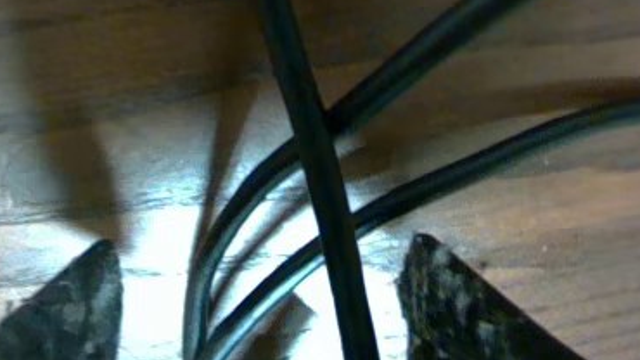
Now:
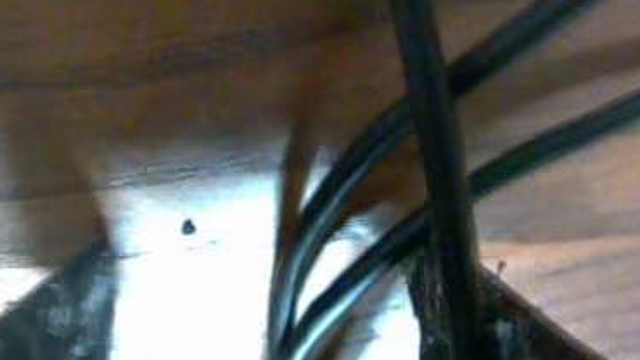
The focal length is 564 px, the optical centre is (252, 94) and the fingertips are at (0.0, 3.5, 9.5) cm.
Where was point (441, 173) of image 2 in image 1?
[326, 203]
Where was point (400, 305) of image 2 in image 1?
[306, 329]
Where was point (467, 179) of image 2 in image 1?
[354, 210]
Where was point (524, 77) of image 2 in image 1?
[407, 123]
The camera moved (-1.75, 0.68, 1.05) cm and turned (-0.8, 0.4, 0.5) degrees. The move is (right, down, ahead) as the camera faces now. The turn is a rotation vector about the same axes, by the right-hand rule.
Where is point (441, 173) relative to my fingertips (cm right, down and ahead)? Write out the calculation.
In image 1: (326, 203)
Lens distortion: small
With the camera's turn undone = (326, 203) rotated by (0.8, -0.4, -0.5) degrees = (323, 194)
Parallax in x = 323 - 441 = -118 px
Pixels from centre = 323 - 252 = 71 px
Depth = (focal length * move right - pixels from centre * move ahead) / parallax = (564 * (-1.75) - 71 * 1.05) / (-118) = (-987 - 74.55) / (-118) = -1061.55 / (-118) = 9.0 cm
Right of the camera = (x - centre x) * depth / focal length = (441 - 252) * 9.0 / 564 = 3.0 cm
Down from the camera = (y - centre y) * depth / focal length = (173 - 94) * 9.0 / 564 = 1.3 cm
From the fingertips = (right, down, depth) - fingertips = (3.0, 1.3, 9.0) - (0.0, 3.5, 9.5) = (3.0, -2.2, -0.5) cm
Between the fingers? no
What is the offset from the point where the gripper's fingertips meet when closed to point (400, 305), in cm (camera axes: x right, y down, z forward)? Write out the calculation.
In image 1: (306, 329)
Lens distortion: small
With the camera's turn undone = (306, 329) rotated by (0.8, -0.4, -0.5) degrees = (304, 319)
Parallax in x = 304 - 400 = -96 px
Pixels from centre = 304 - 252 = 52 px
Depth = (focal length * move right - pixels from centre * move ahead) / parallax = (564 * (-1.75) - 52 * 1.05) / (-96) = (-987 - 54.6) / (-96) = -1041.6 / (-96) = 10.8 cm
Right of the camera = (x - centre x) * depth / focal length = (400 - 252) * 10.8 / 564 = 2.8 cm
Down from the camera = (y - centre y) * depth / focal length = (305 - 94) * 10.8 / 564 = 4.0 cm
From the fingertips = (right, down, depth) - fingertips = (2.8, 4.0, 10.8) - (0.0, 3.5, 9.5) = (2.8, 0.5, 1.3) cm
Between the fingers? maybe
